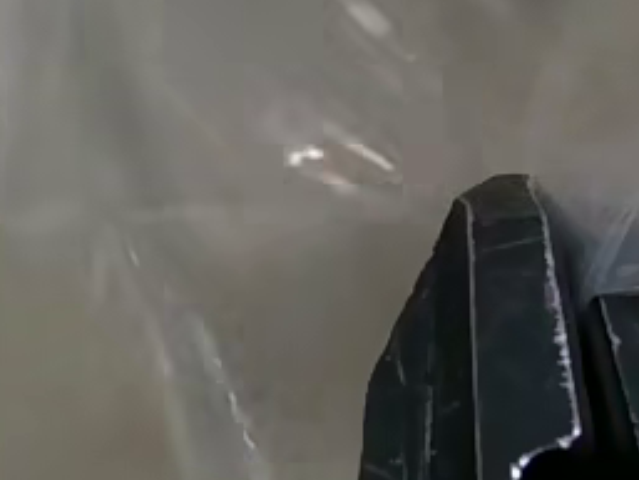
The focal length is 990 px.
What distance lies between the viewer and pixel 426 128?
10.9cm

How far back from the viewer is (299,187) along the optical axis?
0.109 meters

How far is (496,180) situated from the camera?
0.313 feet

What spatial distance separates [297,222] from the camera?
0.108 metres

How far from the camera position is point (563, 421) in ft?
0.201

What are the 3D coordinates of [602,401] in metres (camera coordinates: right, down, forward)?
(0.019, 0.011, 0.065)

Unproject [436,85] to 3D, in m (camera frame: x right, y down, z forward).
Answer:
(0.013, -0.017, 0.110)

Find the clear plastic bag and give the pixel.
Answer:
(312, 11)

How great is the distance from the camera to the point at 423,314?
74 millimetres

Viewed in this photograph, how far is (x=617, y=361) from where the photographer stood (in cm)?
6.6

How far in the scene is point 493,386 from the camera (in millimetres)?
63
